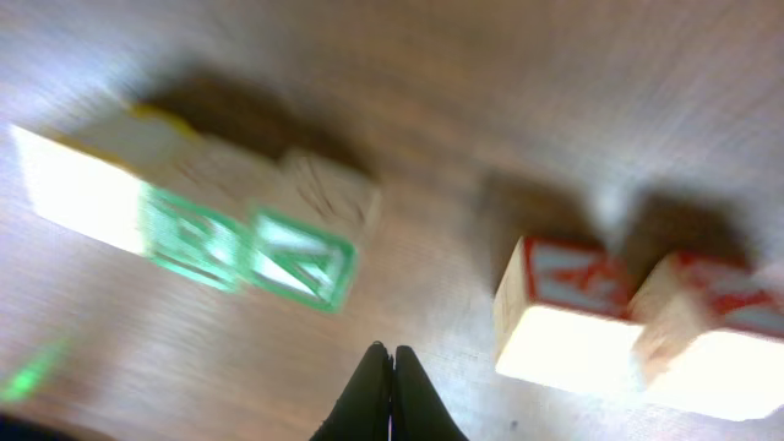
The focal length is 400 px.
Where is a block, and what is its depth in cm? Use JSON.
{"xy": [567, 335], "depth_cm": 10.6}
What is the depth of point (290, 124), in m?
0.120
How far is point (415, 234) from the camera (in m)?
0.134
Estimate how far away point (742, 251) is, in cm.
11.6
